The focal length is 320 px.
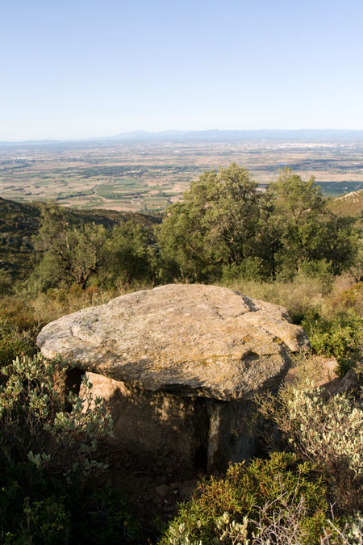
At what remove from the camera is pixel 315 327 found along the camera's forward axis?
30.6ft

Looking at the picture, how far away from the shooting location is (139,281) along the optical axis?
1766 centimetres

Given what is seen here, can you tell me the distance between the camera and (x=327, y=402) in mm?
6266

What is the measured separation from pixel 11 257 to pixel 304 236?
36.5 m

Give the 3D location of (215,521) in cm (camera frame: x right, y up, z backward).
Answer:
(37, -270, -348)

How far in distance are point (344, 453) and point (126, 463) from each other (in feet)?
11.9

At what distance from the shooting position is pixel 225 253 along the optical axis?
60.3 ft

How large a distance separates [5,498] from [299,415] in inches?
163

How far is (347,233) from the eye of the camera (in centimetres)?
2136

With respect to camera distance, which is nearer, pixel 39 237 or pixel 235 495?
pixel 235 495

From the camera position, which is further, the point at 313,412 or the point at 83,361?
the point at 83,361

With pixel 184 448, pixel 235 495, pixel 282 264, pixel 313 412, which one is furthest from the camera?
pixel 282 264

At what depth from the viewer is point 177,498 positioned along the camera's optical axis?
5074 millimetres

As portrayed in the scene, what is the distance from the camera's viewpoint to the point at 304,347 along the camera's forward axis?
6629 millimetres

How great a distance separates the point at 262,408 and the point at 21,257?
1676 inches

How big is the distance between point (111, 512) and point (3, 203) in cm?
6832

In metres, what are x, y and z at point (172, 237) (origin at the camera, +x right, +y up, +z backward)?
(-0.56, 2.09, -19.28)

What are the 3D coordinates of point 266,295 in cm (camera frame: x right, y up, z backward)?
(312, -86, -1173)

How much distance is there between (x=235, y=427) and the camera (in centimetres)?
579

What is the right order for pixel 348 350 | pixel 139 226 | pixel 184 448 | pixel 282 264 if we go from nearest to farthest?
1. pixel 184 448
2. pixel 348 350
3. pixel 282 264
4. pixel 139 226

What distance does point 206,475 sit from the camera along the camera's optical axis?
5562 millimetres

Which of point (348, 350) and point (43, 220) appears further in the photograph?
point (43, 220)

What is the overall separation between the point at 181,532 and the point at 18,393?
2864 millimetres
